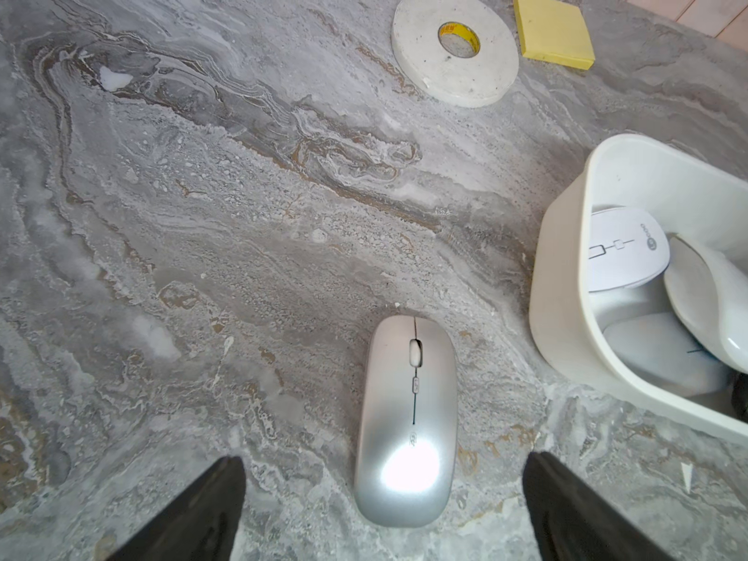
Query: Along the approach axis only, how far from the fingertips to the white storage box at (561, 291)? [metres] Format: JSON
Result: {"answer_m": 0.105}
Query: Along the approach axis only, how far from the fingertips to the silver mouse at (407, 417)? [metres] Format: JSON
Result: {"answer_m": 0.059}
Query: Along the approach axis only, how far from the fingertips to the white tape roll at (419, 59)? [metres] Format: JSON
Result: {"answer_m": 0.262}
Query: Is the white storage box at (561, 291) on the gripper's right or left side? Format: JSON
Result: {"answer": "right"}
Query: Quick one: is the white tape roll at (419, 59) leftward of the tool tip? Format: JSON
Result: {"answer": false}
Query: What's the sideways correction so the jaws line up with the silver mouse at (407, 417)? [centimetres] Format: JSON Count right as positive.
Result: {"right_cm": 1.2}
